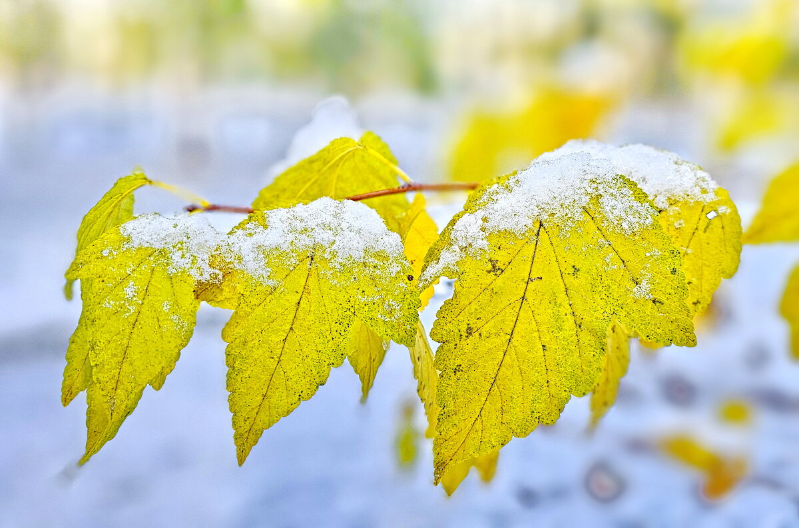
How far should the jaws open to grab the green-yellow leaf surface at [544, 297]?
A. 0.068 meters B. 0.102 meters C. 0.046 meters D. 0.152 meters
C.
